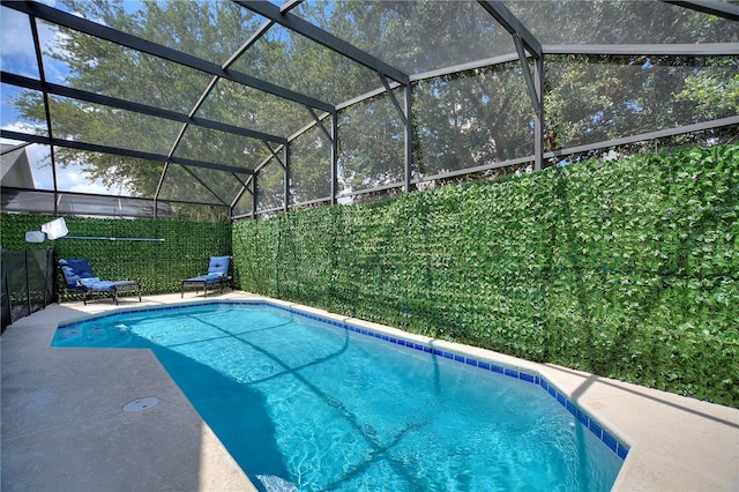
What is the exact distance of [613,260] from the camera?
374cm

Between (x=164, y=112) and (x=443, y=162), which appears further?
(x=164, y=112)

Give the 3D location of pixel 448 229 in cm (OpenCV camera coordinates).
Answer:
(128, -27, 541)

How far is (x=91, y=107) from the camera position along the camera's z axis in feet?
25.9

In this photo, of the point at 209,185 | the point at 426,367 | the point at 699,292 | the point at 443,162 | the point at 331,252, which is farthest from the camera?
the point at 209,185

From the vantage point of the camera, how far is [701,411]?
300 centimetres

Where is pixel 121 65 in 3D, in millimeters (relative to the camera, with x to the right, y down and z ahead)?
(-5137, -3748, 6914)

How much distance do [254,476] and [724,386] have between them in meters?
4.28

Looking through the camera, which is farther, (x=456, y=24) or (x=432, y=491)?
(x=456, y=24)

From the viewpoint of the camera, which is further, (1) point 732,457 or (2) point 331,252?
(2) point 331,252

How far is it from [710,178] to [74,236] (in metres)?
13.5

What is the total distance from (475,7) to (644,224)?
413cm

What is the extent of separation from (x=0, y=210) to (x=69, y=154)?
2.19 metres

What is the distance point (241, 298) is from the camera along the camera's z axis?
10000 mm

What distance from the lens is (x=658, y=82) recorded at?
14.2 ft

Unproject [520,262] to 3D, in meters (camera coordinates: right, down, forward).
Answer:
(2.06, 0.23, 4.55)

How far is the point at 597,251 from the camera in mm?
3869

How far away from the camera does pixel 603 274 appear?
151 inches

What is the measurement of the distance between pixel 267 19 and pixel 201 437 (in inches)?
230

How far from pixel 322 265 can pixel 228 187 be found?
6217mm

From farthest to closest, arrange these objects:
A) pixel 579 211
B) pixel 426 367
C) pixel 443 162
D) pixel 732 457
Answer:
pixel 443 162 → pixel 426 367 → pixel 579 211 → pixel 732 457

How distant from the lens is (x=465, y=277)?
17.0 feet

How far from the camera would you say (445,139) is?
256 inches
